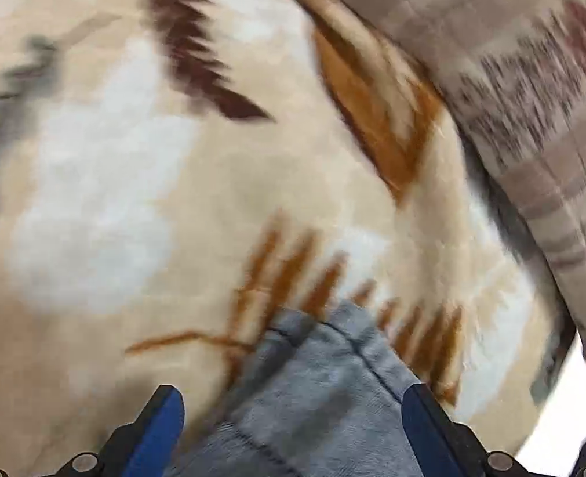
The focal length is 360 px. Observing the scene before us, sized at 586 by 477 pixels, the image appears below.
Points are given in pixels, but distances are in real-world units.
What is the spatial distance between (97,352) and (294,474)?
102 mm

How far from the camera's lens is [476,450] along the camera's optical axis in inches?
2.70

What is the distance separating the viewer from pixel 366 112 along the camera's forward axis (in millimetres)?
199

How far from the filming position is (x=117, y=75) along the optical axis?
0.16 metres

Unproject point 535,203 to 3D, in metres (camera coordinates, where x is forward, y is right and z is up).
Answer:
(0.190, 0.154, 0.028)

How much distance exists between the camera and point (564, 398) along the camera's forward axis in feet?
0.68

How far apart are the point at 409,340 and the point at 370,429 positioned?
0.169ft

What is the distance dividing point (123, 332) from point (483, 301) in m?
0.20

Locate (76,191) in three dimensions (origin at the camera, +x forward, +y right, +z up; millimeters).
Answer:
(145, -101, 26)

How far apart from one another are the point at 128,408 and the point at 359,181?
6.21 inches

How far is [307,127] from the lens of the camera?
0.19m

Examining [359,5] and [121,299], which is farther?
[359,5]

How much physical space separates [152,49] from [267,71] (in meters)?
0.07

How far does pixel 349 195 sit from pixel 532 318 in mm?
164

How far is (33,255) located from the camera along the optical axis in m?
0.13

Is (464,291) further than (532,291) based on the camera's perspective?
No

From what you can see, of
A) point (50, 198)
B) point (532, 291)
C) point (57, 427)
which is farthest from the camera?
point (532, 291)

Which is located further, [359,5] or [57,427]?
[359,5]

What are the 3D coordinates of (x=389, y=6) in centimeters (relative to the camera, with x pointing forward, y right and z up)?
(18.2, 5.8, 14.7)

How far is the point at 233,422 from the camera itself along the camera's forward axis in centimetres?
13.5

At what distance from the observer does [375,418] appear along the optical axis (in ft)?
0.48

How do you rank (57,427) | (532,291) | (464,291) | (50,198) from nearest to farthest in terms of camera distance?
(57,427) < (50,198) < (464,291) < (532,291)

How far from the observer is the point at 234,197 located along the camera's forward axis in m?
0.17
